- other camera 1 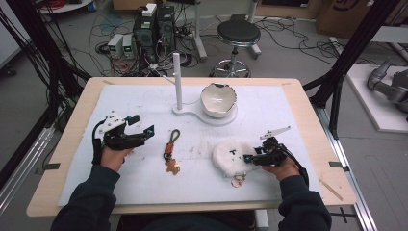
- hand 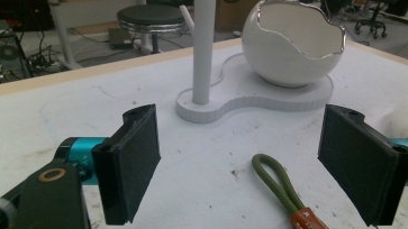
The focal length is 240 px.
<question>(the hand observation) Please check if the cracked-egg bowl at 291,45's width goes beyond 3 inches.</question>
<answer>Yes.</answer>
